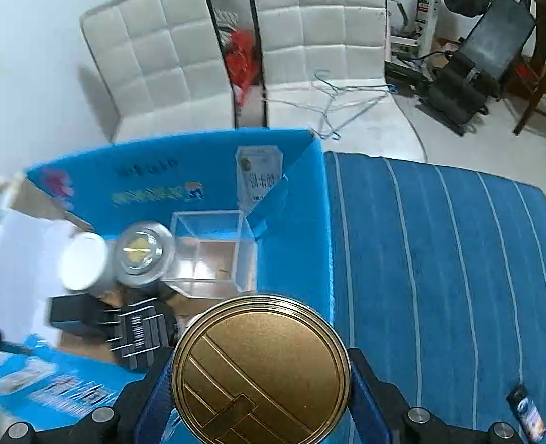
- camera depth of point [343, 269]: 300mm.
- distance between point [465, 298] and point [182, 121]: 882mm.
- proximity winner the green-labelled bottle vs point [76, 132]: Not in the image.
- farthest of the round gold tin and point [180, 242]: Point [180, 242].
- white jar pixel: [84, 261]
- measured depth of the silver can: 265mm.
